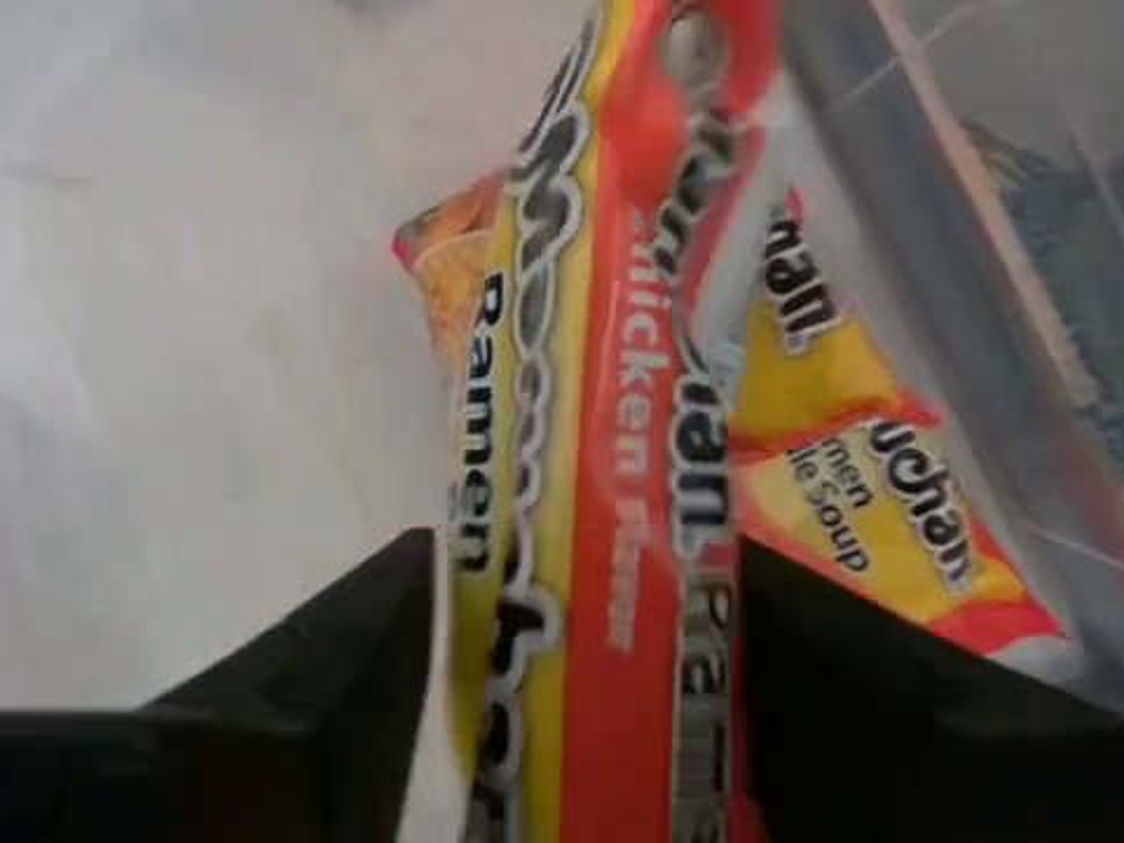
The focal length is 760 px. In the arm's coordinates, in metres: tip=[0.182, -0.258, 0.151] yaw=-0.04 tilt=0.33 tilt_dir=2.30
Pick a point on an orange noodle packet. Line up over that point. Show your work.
Orange noodle packet: at (602, 446)
Going straight down, the gripper lands at: (560, 555)
Error right in the picture ~ 0.008 m
Error up in the picture ~ 0.020 m
Picture right, in the arm's axes = (cos(yaw), sin(yaw)) = (cos(-0.04), sin(-0.04)) = (0.999, -0.040)
Picture up, in the arm's axes = (-sin(yaw), cos(yaw)) = (0.040, 0.999)
Move = error right * picture right + error up * picture up = 0.008 * (0.999, -0.040) + 0.020 * (0.040, 0.999) = (0.009, 0.020) m
New position = tip + move = (0.182, -0.258) + (0.009, 0.020) = (0.191, -0.238) m
Length of the move = sqrt(0.009**2 + 0.020**2) = 0.022 m
Lined up before the move (within 0.02 m)? 0.022 >= 0.02, so no
